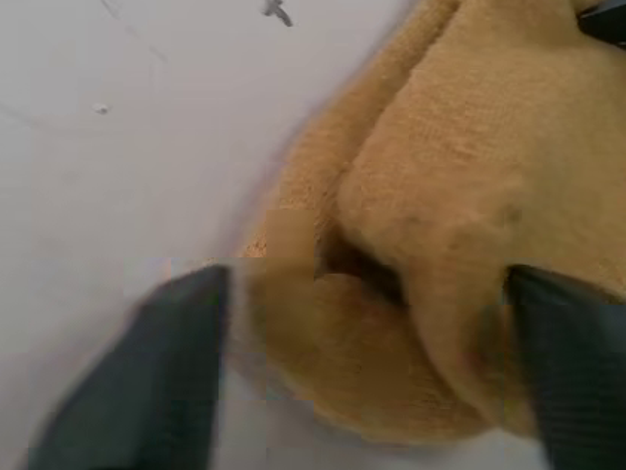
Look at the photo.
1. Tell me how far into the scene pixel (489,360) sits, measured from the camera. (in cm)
10.1cm.
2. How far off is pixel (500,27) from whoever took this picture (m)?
0.158m.
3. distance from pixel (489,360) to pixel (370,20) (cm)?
9.5cm.
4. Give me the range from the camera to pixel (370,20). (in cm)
15.3cm.
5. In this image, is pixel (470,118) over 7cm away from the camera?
Yes.
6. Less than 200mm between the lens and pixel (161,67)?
Yes.
